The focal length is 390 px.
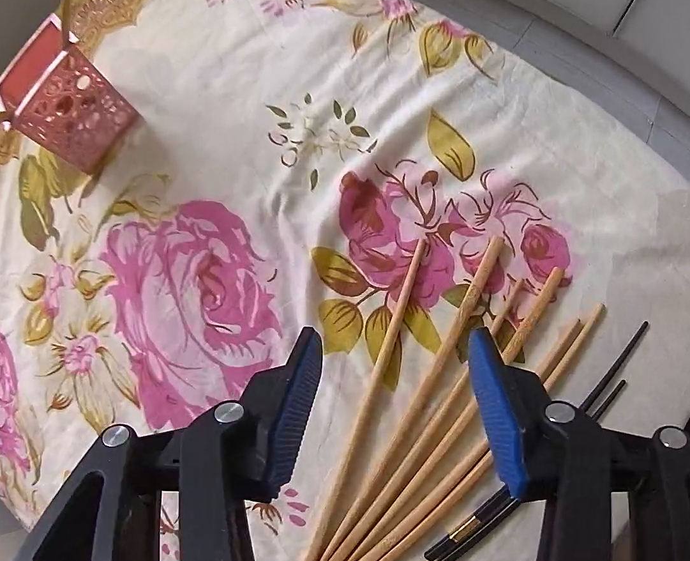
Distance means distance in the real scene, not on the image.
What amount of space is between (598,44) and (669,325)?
2.030ft

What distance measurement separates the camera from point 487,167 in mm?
226

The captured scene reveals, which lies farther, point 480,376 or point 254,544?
point 254,544

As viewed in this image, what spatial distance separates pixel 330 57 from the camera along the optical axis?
0.256 metres

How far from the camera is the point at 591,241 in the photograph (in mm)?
209

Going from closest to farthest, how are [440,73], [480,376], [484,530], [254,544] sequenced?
[480,376]
[484,530]
[254,544]
[440,73]

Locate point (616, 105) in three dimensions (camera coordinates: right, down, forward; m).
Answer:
(0.480, -0.308, 0.530)

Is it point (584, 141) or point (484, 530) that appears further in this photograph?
point (584, 141)

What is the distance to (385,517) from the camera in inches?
7.93

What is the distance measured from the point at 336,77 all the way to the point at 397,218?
114 mm

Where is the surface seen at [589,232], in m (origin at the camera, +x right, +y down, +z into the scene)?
(0.151, -0.028, 0.210)

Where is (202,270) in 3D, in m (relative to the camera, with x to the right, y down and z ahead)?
(-0.093, -0.005, 0.245)

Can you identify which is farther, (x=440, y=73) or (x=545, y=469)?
(x=440, y=73)

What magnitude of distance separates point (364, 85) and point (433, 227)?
4.41 inches

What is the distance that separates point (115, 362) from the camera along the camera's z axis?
246 millimetres

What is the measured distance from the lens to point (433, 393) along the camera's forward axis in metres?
0.212

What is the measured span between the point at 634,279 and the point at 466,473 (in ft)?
0.521

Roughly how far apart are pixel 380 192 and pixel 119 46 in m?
0.313

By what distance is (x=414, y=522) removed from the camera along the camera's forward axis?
0.197 m

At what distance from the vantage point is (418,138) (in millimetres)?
236

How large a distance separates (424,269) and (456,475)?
122mm

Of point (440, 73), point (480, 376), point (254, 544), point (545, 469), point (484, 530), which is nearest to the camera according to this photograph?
point (545, 469)

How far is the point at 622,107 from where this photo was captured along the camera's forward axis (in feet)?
1.728
